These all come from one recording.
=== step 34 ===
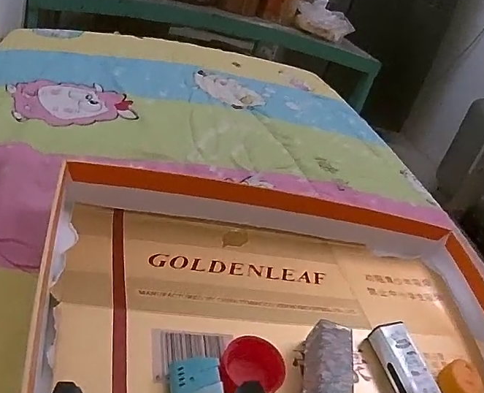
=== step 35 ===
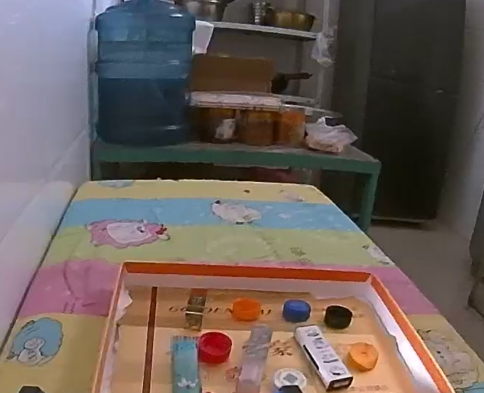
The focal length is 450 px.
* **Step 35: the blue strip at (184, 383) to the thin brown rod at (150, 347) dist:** 6.3 centimetres.
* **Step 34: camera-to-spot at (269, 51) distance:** 210.2 centimetres.
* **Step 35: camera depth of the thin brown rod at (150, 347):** 38.3 centimetres.
